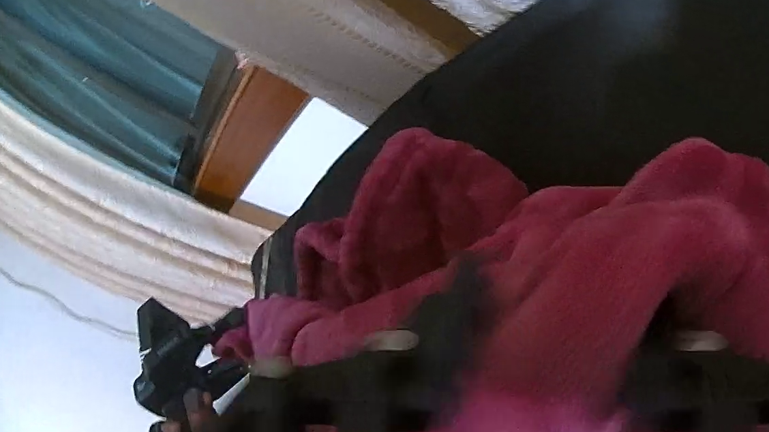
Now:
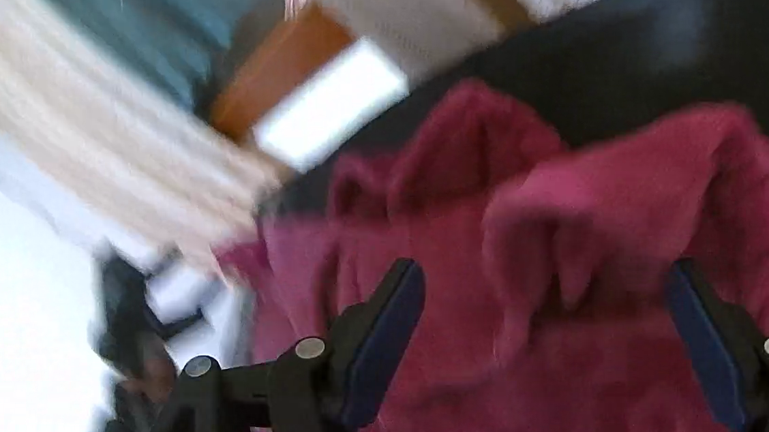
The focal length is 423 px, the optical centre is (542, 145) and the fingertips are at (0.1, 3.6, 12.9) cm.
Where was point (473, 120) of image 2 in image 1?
[411, 171]
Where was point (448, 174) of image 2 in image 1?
[395, 234]
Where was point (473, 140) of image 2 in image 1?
[414, 194]
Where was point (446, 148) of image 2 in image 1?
[387, 206]
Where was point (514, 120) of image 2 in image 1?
[457, 164]
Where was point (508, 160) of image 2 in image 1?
[457, 210]
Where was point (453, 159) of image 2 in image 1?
[396, 218]
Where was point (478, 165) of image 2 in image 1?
[425, 219]
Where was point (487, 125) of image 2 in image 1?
[428, 174]
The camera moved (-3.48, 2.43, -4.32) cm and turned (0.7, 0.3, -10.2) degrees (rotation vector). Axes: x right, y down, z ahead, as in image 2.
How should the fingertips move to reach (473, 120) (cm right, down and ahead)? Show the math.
In image 1: (411, 171)
Lens distortion: small
Without the rotation = (411, 171) rotated by (-0.7, -0.3, 10.2) degrees = (406, 152)
Shift in x = 406 − 473 = -67 px
Pixels from centre = 406 − 542 = -136 px
Depth = (focal length × move right − pixels from centre × move ahead) / shift = (423 × (-3.48) − (-136) × (-4.32)) / (-67) = (-1472.04 − 587.52) / (-67) = -2059.56 / (-67) = 30.7 cm
Right of the camera = (x − centre x) × depth / focal length = (473 − 542) × 30.7 / 423 = -5.0 cm
Down from the camera = (y − centre y) × depth / focal length = (120 − 145) × 30.7 / 423 = -1.8 cm
From the fingertips = (right, down, depth) − fingertips = (-5.0, -1.8, 30.7) − (0.1, 3.6, 12.9) = (-5.1, -5.4, 17.8) cm
Would closing now pinch that exact spot? no
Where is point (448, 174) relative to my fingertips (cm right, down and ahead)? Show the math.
In image 1: (395, 234)
Lens distortion: too large to triangulate
Depth by eye ≈ 30.2 cm
Right of the camera = (x − centre x) × depth / focal length = (448 − 542) × 30.2 / 423 = -6.7 cm
Down from the camera = (y − centre y) × depth / focal length = (174 − 145) × 30.2 / 423 = 2.1 cm
From the fingertips = (right, down, depth) − fingertips = (-6.7, 2.1, 30.2) − (0.1, 3.6, 12.9) = (-6.8, -1.5, 17.3) cm
Would closing now pinch that exact spot? no
